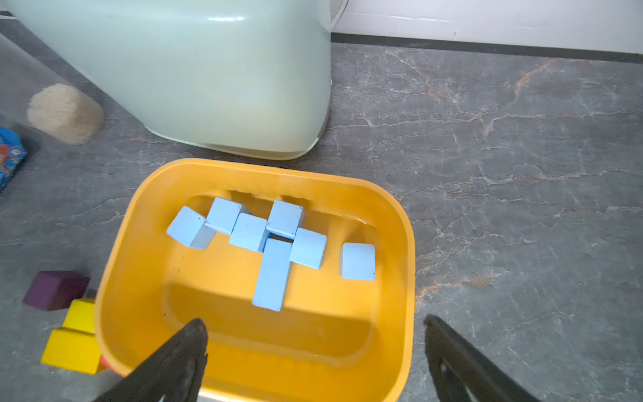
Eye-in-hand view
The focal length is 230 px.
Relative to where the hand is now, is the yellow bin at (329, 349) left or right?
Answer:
right
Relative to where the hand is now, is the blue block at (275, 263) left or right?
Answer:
left
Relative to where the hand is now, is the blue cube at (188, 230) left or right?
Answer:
left
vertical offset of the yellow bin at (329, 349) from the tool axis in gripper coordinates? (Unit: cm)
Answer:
12.6 cm down
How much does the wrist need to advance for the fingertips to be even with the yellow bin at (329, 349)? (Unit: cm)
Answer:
approximately 7.0 cm
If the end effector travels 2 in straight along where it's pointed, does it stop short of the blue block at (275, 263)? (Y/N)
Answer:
Y
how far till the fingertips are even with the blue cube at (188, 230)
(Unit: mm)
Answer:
approximately 123 mm
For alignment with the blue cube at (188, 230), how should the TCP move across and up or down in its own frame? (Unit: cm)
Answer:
12.7 cm left / 3.7 cm down
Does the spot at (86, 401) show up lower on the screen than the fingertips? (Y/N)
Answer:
Y
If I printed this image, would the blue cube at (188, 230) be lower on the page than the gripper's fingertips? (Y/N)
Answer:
N
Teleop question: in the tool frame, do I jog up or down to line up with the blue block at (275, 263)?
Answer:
down
